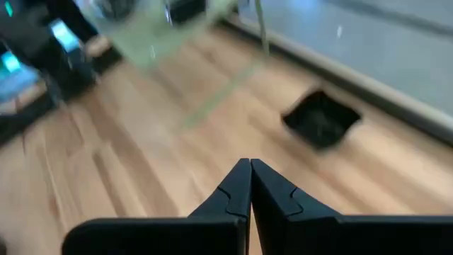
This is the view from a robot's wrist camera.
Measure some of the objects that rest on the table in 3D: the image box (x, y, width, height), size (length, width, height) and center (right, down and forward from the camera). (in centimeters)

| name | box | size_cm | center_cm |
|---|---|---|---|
| black square bowl | [282, 90, 79, 60] | [8.0, 7.4, 2.8] | [14.1, -0.8, 34.3] |

